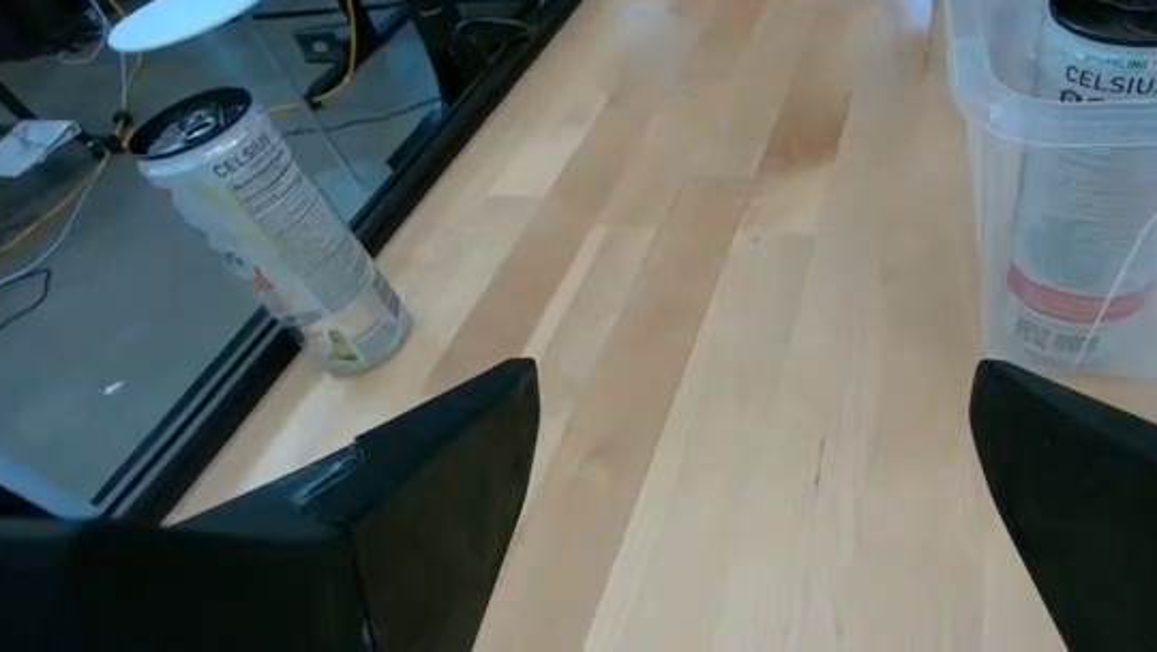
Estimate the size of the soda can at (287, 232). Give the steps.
Real size ≈ 16.1 cm
Edge pixels: (169, 105), (395, 349)
Size in pixels = sqrt((395 - 169)^2 + (349 - 105)^2) = 333 px
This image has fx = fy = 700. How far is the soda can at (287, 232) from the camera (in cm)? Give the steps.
Depth = focal length * real size / size in pixels = 700 * 16.1 / 333 = 33.8 cm
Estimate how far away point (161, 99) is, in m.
3.015
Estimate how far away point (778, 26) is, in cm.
57.5
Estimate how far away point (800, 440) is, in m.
0.309
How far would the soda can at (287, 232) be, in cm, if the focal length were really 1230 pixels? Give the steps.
Depth = focal length * real size / size in pixels = 1230 * 16.1 / 333 = 59.5 cm
